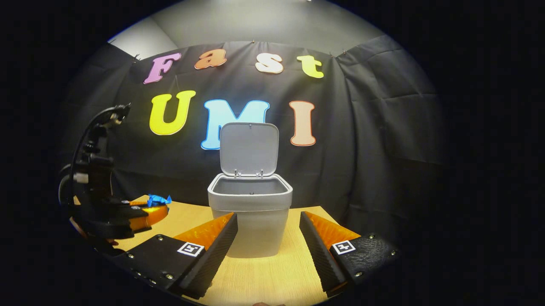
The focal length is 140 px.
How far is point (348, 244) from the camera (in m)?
0.06
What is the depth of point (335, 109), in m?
0.76
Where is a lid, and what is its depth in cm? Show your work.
Position in the image: (248, 139)
Edges: (219, 149), (277, 149)
Apparent size = 277 - 219 = 58 px
Real size ≈ 19.3 cm
Distance = focal length × real size / apparent size = 140 × 19.3 / 58 = 46.6 cm
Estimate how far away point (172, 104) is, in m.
0.56
